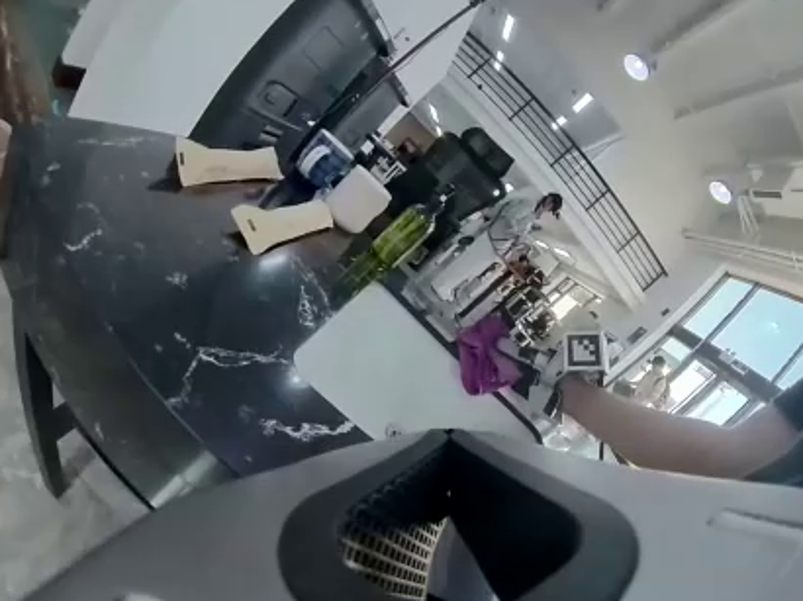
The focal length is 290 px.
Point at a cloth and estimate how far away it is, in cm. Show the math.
Position in the image: (484, 357)
Opposite edges: (476, 321), (494, 393)
Size in pixels = √((494 - 476)² + (393 - 321)²) = 74 px
True size ≈ 13.7 cm
Distance = focal length · true size / size in pixels = 290 · 13.7 / 74 = 53.7 cm
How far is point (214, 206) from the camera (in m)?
0.23
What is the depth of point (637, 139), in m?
4.63
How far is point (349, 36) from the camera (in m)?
0.89
